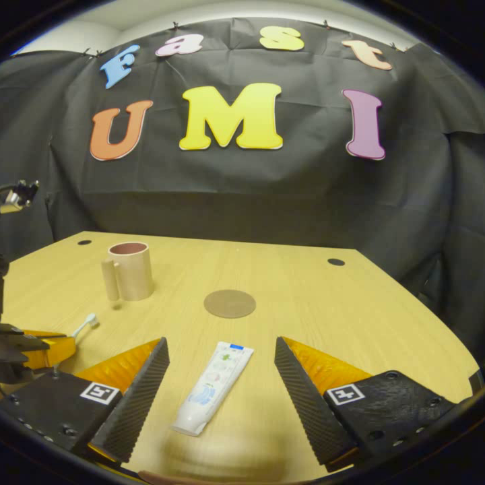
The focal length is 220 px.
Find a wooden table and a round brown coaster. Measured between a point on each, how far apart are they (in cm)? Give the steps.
Wooden table: pixel (306, 316), depth ≈ 34.3 cm
Round brown coaster: pixel (229, 304), depth ≈ 38.4 cm
Offset across the image ≈ 13.6 cm
Depth offset = 38.4 − 34.3 = 4.1 cm
Distance = √(offset across the image² + depth offset²) = √(13.6² + 4.1²) = 14.2 cm
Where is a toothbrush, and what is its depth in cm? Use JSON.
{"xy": [89, 320], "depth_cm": 27.6}
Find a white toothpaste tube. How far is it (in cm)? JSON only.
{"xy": [211, 388], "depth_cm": 19.3}
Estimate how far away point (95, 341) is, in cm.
25.2
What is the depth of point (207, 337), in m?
0.29
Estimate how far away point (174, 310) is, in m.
0.35
